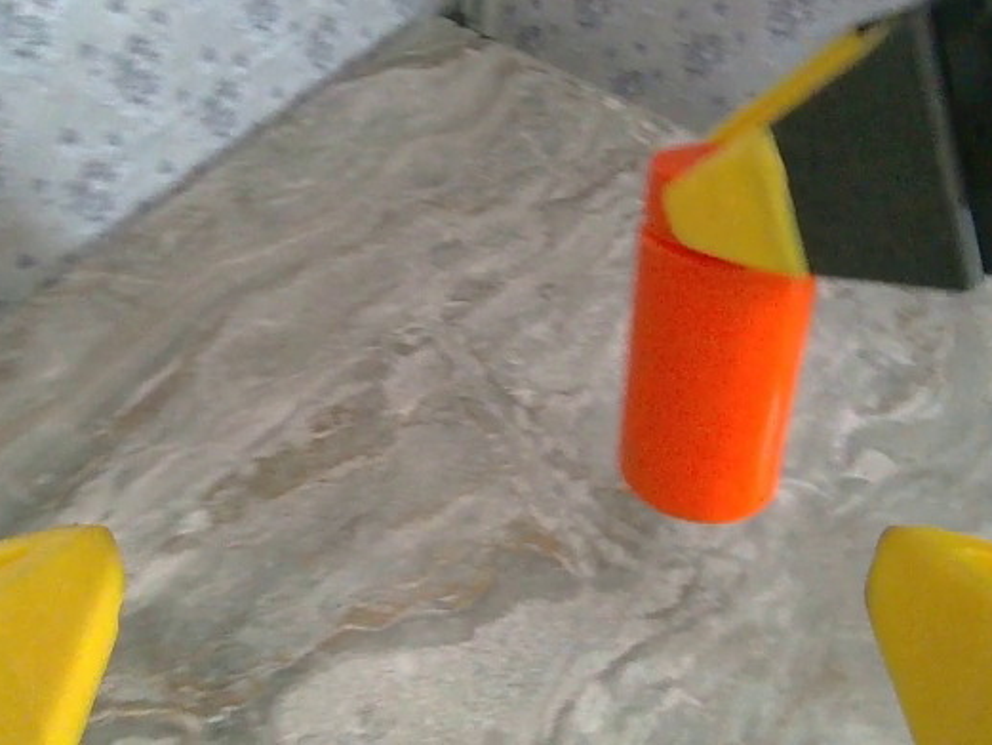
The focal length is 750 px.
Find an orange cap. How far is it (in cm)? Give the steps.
Location: (722, 326)
Endpoints: (634, 326), (804, 342)
Apparent span = √((804 - 634)² + (342 - 326)²) = 171 px
Real span ≈ 4.8 cm
Distance = focal length × real span / apparent span = 750 × 4.8 / 171 = 21.1 cm
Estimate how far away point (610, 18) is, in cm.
71.2
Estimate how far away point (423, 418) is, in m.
0.454
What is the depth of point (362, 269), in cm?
52.2
